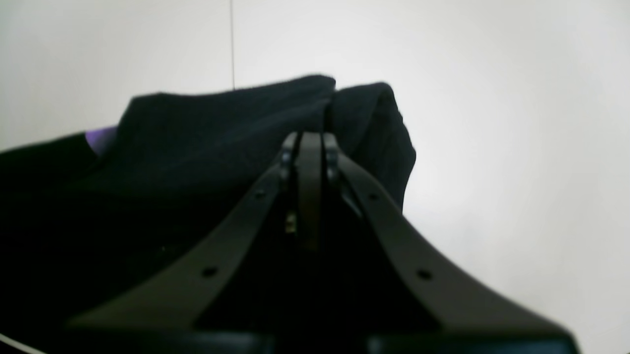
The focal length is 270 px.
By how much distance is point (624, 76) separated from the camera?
18.9 cm

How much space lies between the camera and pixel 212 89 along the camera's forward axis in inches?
9.28

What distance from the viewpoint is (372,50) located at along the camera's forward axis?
0.719 feet

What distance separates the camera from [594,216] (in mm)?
182

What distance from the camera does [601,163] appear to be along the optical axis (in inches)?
7.29

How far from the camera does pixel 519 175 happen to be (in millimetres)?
192

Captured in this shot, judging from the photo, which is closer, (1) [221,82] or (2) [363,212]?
(2) [363,212]

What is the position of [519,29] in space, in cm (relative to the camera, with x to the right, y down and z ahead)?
(15.6, -11.4, 20.5)

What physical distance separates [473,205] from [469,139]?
1.94 inches

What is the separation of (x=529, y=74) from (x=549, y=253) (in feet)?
0.43

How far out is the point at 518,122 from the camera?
19.7cm

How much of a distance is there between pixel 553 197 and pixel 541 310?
0.08 m

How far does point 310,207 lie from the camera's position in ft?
0.32

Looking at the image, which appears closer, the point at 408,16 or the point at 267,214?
the point at 267,214

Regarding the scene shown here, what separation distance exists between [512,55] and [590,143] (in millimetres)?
83

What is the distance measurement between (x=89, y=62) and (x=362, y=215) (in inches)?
12.59

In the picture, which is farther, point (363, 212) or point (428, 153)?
point (428, 153)

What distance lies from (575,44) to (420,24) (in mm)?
113

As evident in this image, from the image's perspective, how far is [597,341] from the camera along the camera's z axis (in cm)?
17.4

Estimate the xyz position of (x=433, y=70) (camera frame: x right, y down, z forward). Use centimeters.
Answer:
(9.2, -8.4, 21.0)

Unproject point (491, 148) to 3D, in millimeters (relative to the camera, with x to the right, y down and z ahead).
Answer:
(129, -21, 197)
